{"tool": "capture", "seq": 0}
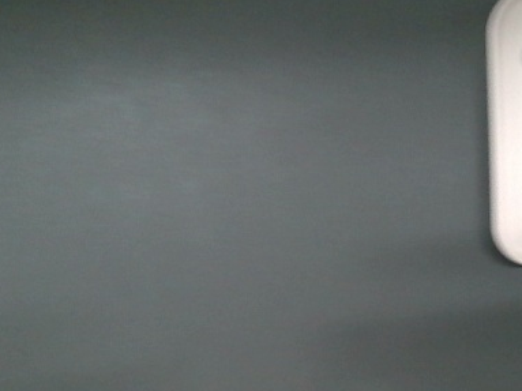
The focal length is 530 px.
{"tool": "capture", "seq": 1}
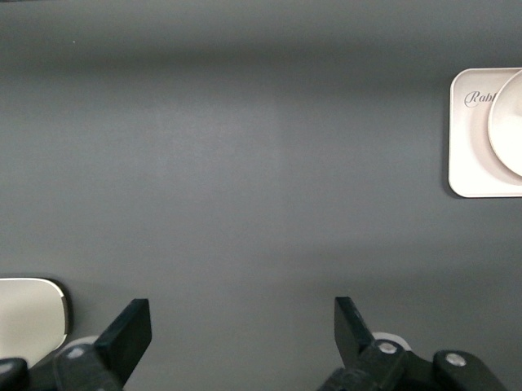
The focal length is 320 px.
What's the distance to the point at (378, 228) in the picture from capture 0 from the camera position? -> 43.7 centimetres
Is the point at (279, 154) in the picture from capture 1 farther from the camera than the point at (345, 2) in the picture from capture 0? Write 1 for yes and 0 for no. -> 1
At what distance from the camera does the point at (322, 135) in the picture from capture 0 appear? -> 44.0 centimetres
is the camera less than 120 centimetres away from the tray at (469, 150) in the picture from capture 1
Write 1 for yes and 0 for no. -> 1
